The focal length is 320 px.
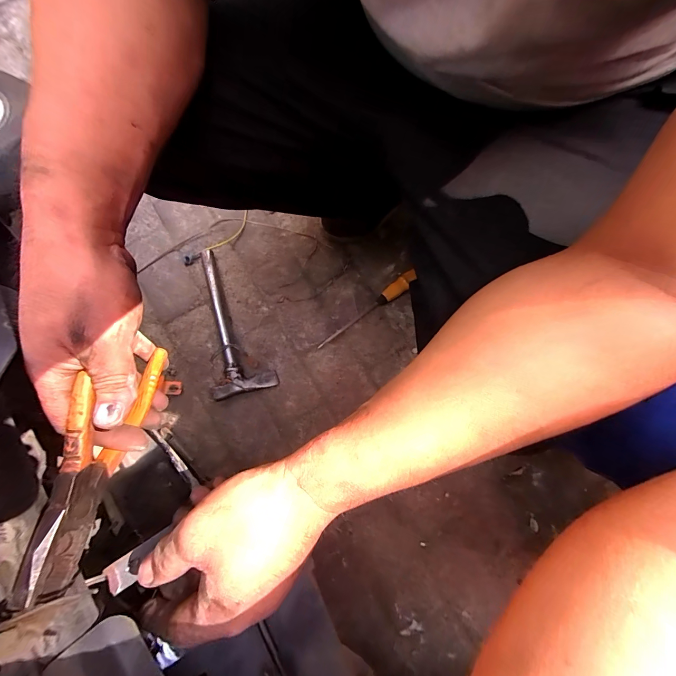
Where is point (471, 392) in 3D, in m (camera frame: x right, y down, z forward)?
(0.077, 0.031, 0.182)

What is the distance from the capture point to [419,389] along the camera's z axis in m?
0.20

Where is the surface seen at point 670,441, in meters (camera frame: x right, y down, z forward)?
(0.219, 0.068, 0.208)

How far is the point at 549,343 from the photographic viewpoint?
173 millimetres

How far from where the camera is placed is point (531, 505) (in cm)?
58.6

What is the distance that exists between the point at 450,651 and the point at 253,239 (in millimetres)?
842

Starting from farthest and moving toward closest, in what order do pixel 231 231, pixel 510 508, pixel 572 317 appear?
pixel 231 231 > pixel 510 508 > pixel 572 317

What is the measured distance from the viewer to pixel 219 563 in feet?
0.59

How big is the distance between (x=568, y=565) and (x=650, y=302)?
13.1 cm

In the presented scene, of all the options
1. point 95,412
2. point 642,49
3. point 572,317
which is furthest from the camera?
point 642,49

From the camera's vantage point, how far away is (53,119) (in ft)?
0.65

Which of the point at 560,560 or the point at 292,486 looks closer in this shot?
the point at 560,560

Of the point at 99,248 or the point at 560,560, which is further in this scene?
the point at 99,248

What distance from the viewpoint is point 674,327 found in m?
0.16

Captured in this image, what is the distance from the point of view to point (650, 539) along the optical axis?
12.3 centimetres

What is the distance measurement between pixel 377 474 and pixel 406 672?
0.59 metres

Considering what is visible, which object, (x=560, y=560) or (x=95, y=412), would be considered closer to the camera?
(x=560, y=560)

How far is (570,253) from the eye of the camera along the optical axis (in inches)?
8.07

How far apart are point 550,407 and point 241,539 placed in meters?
0.19

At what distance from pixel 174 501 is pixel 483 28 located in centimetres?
70.2

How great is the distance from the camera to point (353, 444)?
0.631ft

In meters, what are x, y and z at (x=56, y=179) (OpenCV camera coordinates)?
(-0.166, -0.094, 0.187)

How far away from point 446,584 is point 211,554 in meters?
0.54
